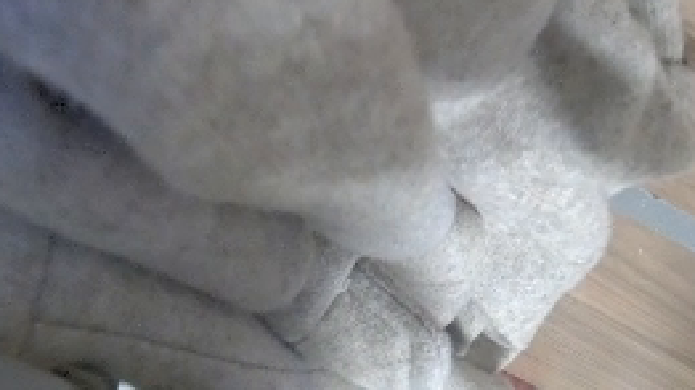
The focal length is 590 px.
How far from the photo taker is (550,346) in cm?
38.0

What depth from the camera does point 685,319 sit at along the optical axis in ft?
0.914

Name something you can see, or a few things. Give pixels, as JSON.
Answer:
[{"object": "coat", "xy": [189, 72]}]

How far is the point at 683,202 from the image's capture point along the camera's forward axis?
8.32 inches

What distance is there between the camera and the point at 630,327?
308mm

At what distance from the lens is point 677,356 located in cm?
31.4
